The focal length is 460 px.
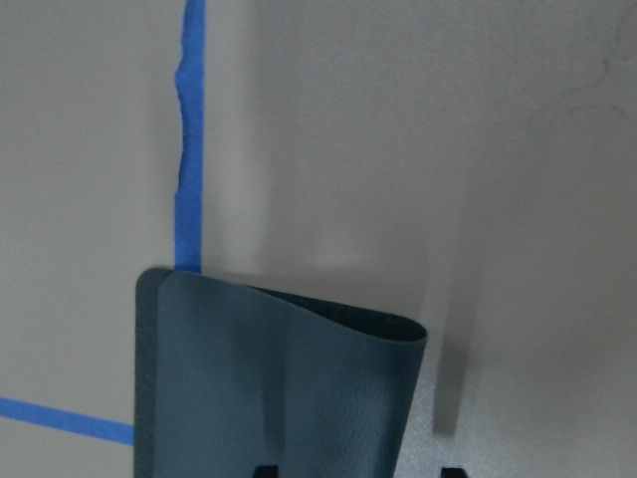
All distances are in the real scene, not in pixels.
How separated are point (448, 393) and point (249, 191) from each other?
100 millimetres

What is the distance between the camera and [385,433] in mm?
151

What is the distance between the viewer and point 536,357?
6.05 inches

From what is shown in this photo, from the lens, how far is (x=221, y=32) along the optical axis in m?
0.143

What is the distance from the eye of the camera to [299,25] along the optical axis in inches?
5.46

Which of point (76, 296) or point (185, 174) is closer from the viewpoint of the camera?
point (185, 174)

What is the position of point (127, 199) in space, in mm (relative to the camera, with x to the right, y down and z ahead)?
(-69, -14, 166)

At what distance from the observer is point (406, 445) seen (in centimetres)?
17.3

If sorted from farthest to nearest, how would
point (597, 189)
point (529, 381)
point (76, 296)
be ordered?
point (76, 296) > point (529, 381) > point (597, 189)

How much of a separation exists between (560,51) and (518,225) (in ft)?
0.167

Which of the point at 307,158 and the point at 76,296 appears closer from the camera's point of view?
the point at 307,158

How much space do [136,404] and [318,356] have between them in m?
0.086

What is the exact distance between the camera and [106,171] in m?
0.164

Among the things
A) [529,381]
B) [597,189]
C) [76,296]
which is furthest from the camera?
[76,296]

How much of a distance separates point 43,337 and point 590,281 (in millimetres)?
207

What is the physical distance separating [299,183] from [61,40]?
0.093 meters

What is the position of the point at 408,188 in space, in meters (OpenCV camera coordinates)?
(0.029, -0.015, 0.146)

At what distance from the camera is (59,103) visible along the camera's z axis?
16.0 cm

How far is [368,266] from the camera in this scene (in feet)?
0.511

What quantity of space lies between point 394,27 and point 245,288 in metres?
0.096

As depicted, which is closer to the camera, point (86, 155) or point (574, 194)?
point (574, 194)

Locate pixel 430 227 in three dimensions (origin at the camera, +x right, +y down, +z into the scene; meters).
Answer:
(0.036, -0.003, 0.148)

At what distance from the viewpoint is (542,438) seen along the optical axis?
0.531 ft
